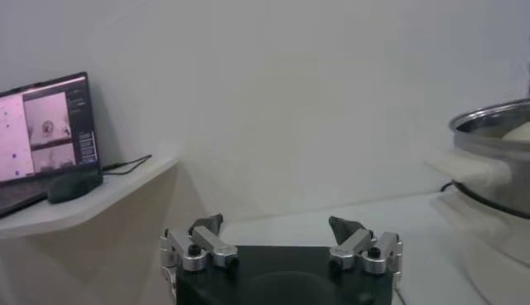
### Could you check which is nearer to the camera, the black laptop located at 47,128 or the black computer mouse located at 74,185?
black computer mouse

